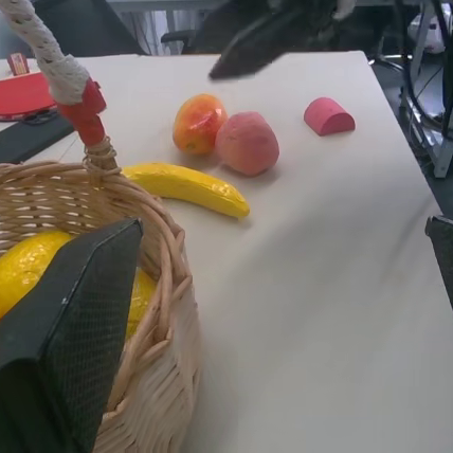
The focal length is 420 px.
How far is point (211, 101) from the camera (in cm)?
49.4
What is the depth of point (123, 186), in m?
0.24
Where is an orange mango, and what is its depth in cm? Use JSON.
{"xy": [199, 122], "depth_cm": 47.5}
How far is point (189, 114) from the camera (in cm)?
48.1
